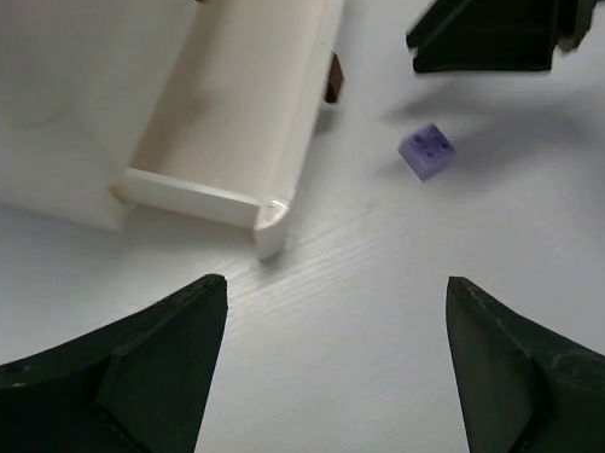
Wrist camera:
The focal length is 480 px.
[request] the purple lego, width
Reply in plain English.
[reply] For the purple lego, the width is 3.5 cm.
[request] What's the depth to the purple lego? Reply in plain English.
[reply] The purple lego is at a depth of 37.0 cm.
